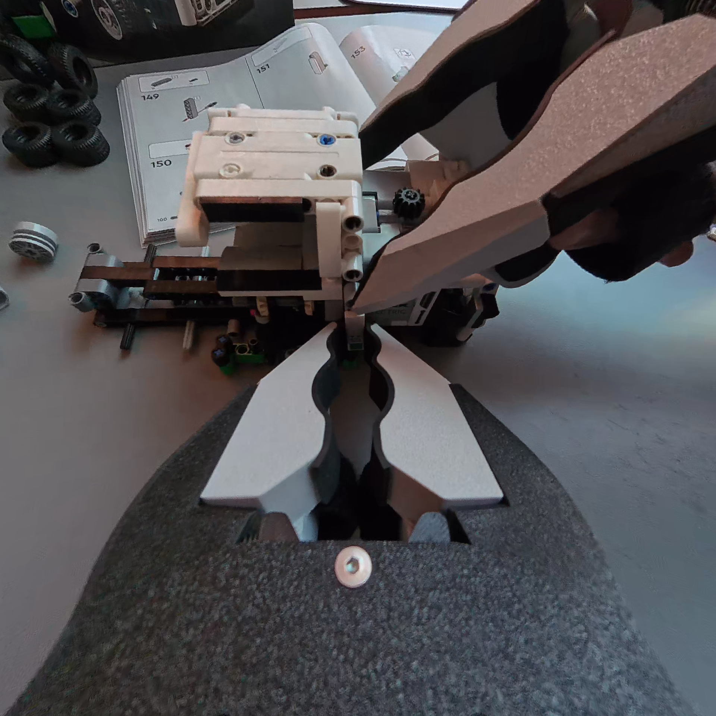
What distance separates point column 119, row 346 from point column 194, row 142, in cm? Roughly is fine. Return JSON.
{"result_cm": 12}
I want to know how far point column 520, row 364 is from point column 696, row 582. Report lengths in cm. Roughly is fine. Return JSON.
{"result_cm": 12}
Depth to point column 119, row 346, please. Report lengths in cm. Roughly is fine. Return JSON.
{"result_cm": 17}
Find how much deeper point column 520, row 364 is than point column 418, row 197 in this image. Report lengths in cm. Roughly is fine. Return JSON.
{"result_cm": 5}
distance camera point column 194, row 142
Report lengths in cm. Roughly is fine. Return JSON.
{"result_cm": 11}
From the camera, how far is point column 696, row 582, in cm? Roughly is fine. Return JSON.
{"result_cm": 14}
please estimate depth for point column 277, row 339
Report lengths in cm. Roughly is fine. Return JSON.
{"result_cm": 15}
